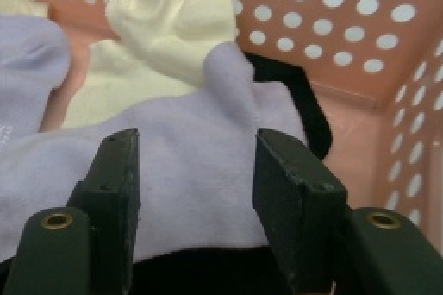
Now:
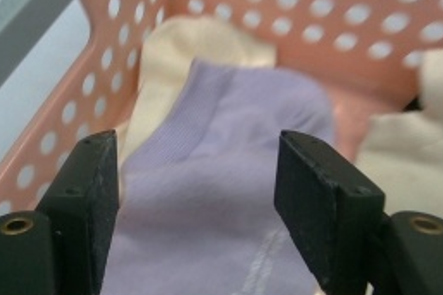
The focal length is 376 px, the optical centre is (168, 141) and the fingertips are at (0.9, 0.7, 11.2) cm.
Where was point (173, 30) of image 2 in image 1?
out of view
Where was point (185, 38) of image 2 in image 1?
out of view
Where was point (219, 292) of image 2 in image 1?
out of view
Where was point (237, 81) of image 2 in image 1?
out of view
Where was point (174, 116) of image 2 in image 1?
out of view
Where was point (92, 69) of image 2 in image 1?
out of view
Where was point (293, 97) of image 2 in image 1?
[36, 33]
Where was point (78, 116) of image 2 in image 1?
out of view
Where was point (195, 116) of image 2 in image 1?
out of view
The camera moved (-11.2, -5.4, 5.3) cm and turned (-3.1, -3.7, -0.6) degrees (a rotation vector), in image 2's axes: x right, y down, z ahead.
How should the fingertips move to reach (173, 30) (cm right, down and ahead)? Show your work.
In image 1: out of view, so can't triangulate
Depth by eye ≈ 18.2 cm
Right of the camera = (x - centre x) × depth / focal length = (173 - 168) × 18.2 / 376 = 0.2 cm
Down from the camera = (y - centre y) × depth / focal length = (30 - 141) × 18.2 / 376 = -5.4 cm
From the fingertips = (right, down, depth) - fingertips = (0.2, -5.4, 18.2) - (0.9, 0.7, 11.2) = (-0.7, -6.1, 7.0) cm
Between the fingers? no
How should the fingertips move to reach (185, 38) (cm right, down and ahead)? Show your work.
In image 1: out of view, so can't triangulate
Depth by eye ≈ 18.1 cm
Right of the camera = (x - centre x) × depth / focal length = (185 - 168) × 18.1 / 376 = 0.8 cm
Down from the camera = (y - centre y) × depth / focal length = (38 - 141) × 18.1 / 376 = -5.0 cm
From the fingertips = (right, down, depth) - fingertips = (0.8, -5.0, 18.1) - (0.9, 0.7, 11.2) = (-0.1, -5.7, 6.9) cm
Between the fingers? no
